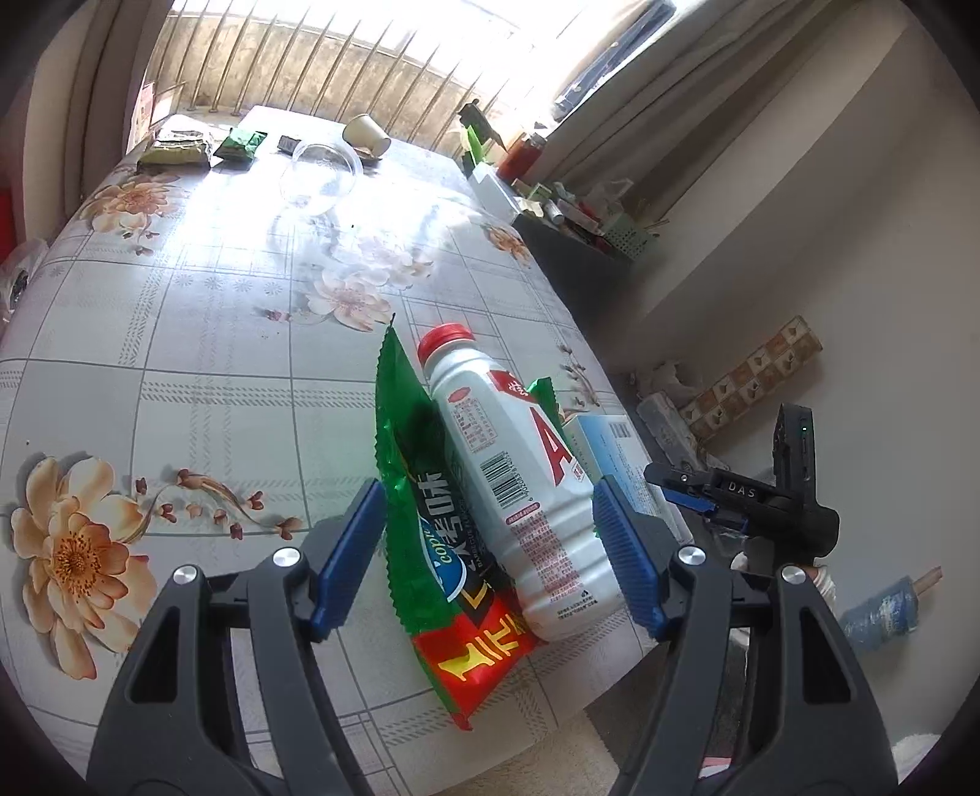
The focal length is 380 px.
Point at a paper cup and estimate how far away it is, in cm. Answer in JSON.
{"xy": [362, 131], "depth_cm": 55.4}
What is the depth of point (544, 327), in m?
0.42
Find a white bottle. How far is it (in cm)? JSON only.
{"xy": [528, 493], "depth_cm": 16.3}
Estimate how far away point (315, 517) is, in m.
0.17
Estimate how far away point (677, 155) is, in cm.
111.2
